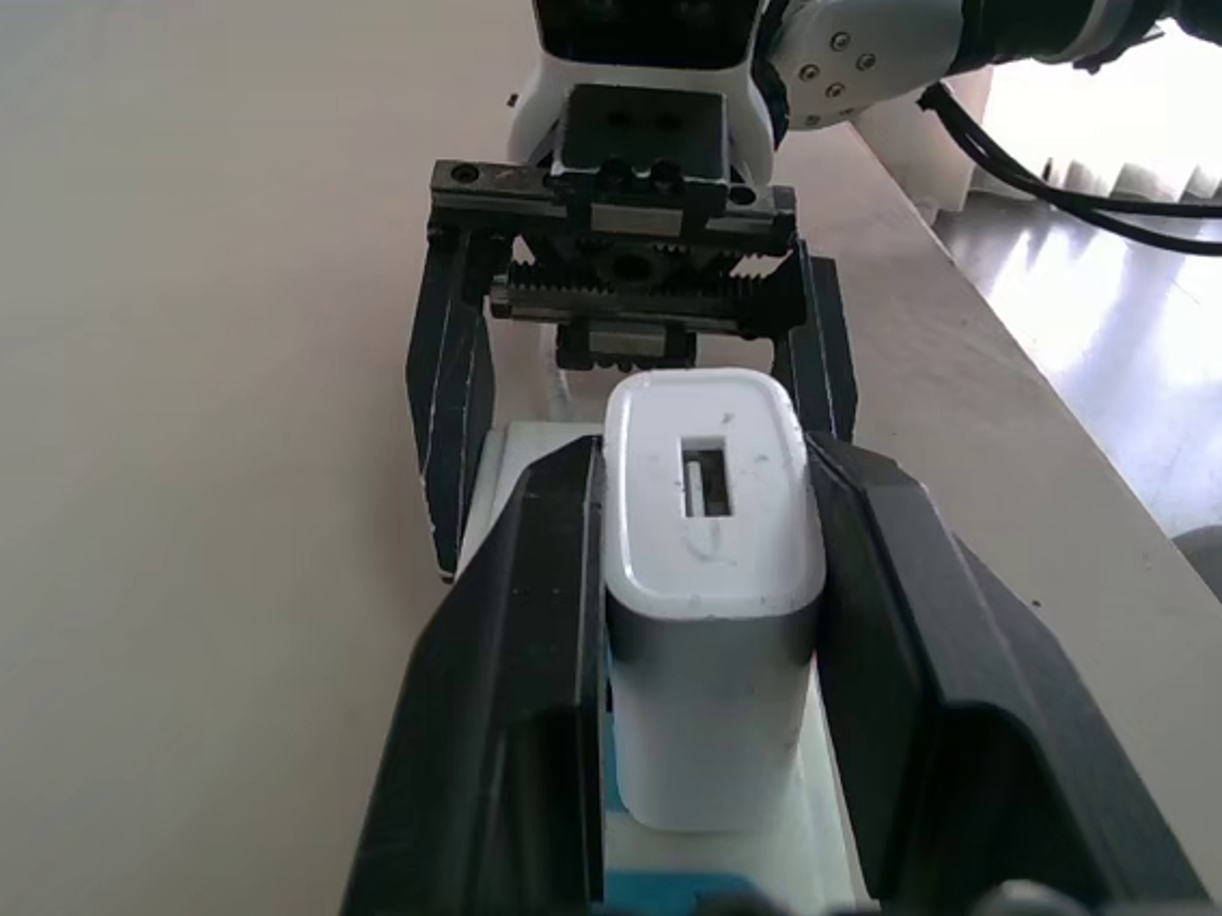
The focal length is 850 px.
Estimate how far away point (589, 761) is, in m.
0.06
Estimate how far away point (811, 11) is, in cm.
23.5
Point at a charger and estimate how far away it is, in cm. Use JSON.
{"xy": [707, 626], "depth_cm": 8.0}
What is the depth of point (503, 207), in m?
0.18
